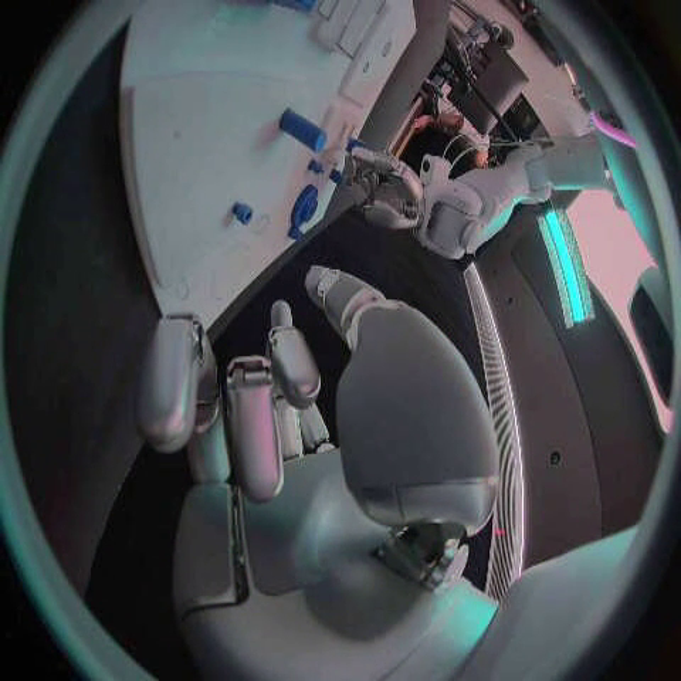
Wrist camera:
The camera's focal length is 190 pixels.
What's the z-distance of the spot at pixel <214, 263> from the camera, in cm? Approx. 15.9 cm
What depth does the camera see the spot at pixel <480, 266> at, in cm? Approx. 223.5 cm
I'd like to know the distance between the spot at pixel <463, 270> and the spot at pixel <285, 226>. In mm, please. Approx. 3031 mm
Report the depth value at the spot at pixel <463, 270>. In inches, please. Approx. 96.1 in
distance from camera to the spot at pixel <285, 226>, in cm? Approx. 28.3 cm
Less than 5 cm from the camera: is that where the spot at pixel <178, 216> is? No
